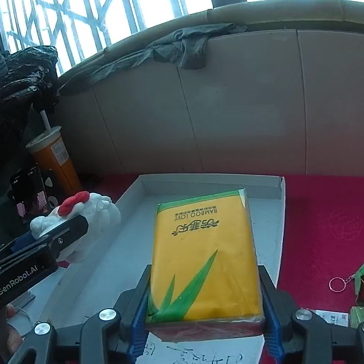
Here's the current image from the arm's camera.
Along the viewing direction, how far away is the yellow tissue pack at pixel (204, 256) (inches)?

3.9 in.

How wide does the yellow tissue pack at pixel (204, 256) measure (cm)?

4.7 cm.

